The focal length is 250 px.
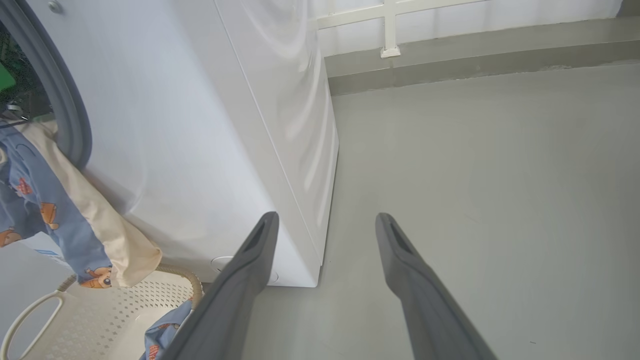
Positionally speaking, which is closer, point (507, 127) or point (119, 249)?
point (119, 249)

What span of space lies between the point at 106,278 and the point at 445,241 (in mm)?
522

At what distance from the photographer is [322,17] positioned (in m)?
0.903

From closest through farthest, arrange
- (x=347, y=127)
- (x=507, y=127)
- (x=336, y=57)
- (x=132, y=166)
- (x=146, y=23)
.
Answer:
(x=146, y=23)
(x=132, y=166)
(x=507, y=127)
(x=347, y=127)
(x=336, y=57)

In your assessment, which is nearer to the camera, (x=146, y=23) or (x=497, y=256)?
(x=146, y=23)

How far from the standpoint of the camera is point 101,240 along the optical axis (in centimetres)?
29.3

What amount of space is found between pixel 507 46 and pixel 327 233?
913mm

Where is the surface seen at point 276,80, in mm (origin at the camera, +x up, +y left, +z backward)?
(136, 48, -280)

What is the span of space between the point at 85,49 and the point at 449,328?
0.937ft

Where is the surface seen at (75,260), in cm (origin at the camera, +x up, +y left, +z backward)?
(-7.3, 29.0, -28.4)

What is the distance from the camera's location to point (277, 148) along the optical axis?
10.95 inches

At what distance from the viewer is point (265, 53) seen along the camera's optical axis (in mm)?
255

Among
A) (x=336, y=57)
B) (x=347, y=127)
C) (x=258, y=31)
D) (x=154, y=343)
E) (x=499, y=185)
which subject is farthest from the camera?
(x=336, y=57)

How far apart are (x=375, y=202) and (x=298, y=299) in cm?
26.5

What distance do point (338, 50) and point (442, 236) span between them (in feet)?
3.076

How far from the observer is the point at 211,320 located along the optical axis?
0.202 ft

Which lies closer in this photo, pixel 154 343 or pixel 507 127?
pixel 154 343

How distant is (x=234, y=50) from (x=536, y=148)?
2.243ft

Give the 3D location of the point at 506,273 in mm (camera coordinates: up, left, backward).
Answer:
(-122, -308, -394)

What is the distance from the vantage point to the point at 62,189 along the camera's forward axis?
263mm

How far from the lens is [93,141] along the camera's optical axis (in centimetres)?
25.8

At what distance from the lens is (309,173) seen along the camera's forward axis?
40.5cm

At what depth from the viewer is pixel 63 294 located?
1.285 ft
